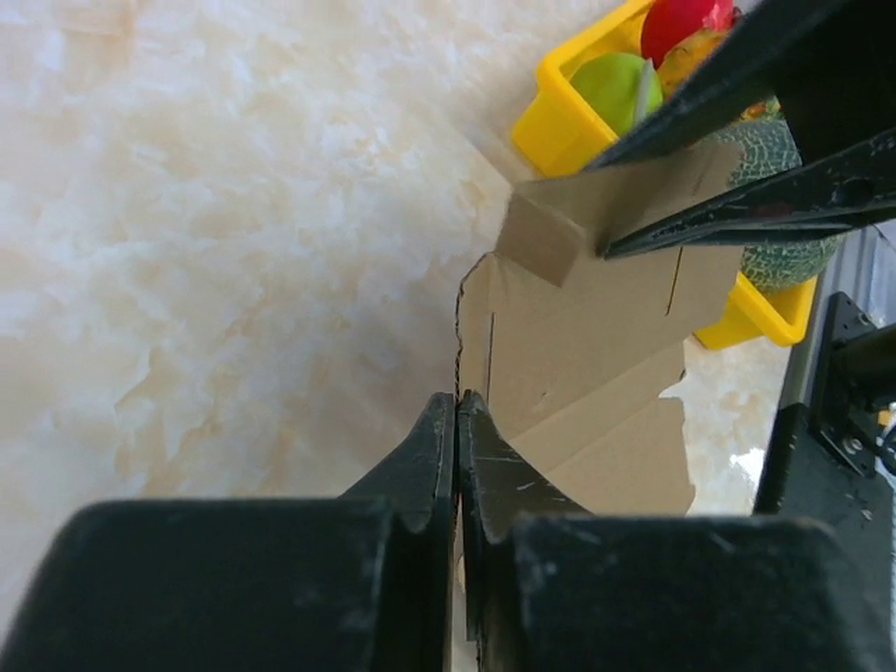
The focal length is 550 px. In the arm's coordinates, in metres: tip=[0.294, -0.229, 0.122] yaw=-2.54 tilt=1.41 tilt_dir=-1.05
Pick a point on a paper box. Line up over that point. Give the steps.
Paper box: at (570, 335)
Spot straight below the gripper: (346, 493)
Gap right in the image ≈ 0.061 m
Gap up in the image ≈ 0.052 m
Image right, in the arm's axes = (cos(yaw), sin(yaw)) = (cos(-2.54), sin(-2.54)) = (-0.824, -0.566)
Image up, in the arm's axes = (-sin(yaw), cos(yaw)) = (0.566, -0.824)
Move = gap right × image right + gap up × image up = 0.061 × (-0.824, -0.566) + 0.052 × (0.566, -0.824) = (-0.021, -0.077) m
New position = tip + move = (0.294, -0.229) + (-0.021, -0.077) = (0.273, -0.306) m
Distance to move = √((-0.021)² + (-0.077)²) = 0.080 m
Lined up already (within 0.02 m)? 0.080 ≥ 0.02, so no
